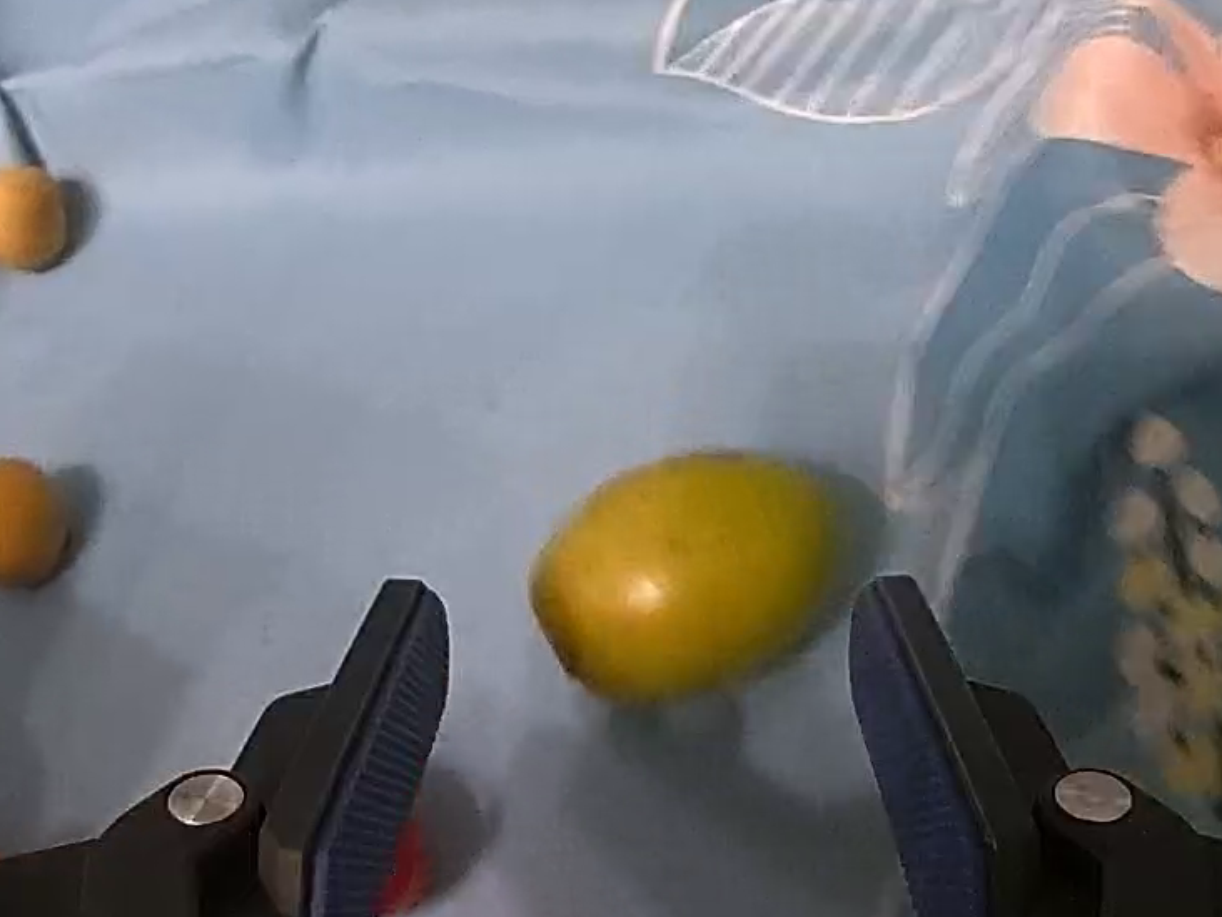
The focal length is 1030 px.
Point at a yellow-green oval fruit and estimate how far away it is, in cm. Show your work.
Position in the image: (686, 572)
Edge pixels: (672, 457), (734, 688)
Span in the image = √((734 - 672)² + (688 - 457)²) = 239 px
True span ≈ 3.4 cm
Distance = focal length × true span / span in the image = 1030 × 3.4 / 239 = 14.7 cm
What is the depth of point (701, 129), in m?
0.206
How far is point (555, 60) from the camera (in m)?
0.212
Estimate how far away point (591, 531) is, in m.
0.142
